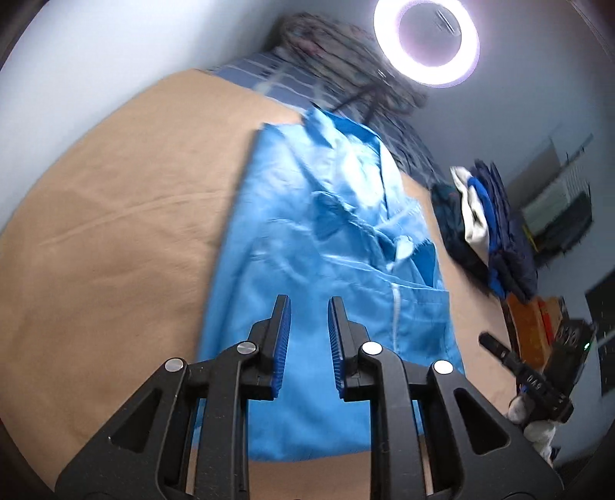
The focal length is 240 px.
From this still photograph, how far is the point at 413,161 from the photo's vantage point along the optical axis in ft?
2.48

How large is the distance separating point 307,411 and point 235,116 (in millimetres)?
382

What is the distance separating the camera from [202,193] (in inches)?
8.47

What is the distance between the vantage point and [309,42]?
2.291 ft

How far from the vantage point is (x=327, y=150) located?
35.4cm

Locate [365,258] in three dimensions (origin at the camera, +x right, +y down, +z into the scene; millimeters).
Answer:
(62, 15, 251)

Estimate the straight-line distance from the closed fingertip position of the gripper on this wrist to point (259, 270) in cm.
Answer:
6.2

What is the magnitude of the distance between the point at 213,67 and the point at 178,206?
1.596 feet

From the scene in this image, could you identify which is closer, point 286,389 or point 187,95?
point 286,389

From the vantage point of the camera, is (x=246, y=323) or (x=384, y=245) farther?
(x=384, y=245)

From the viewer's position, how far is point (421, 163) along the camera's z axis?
821 millimetres

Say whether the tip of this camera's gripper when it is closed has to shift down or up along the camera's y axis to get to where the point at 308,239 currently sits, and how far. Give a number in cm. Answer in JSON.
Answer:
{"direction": "up", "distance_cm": 4.0}

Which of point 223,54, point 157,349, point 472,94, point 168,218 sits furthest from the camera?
point 472,94

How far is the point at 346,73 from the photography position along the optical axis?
81.7 centimetres

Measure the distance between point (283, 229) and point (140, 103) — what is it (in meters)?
0.29

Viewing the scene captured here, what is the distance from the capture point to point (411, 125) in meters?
1.32

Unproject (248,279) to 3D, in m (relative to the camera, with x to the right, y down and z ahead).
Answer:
(-0.043, 0.025, 0.169)

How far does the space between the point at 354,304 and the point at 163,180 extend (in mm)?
222

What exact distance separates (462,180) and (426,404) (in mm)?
594

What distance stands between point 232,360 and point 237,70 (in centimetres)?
67.7

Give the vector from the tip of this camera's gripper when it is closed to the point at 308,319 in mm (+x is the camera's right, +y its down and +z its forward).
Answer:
(1, 25, 57)

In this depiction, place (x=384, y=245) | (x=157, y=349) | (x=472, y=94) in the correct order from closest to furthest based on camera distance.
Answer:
1. (x=157, y=349)
2. (x=384, y=245)
3. (x=472, y=94)

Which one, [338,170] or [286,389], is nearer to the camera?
[286,389]

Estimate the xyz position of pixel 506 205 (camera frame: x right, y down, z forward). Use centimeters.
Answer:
(44.6, -8.8, 39.2)

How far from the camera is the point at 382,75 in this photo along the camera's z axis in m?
0.41

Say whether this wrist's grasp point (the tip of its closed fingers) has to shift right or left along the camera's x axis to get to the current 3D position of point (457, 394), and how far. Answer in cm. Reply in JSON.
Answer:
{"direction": "right", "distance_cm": 4.8}

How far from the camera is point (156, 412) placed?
45 millimetres
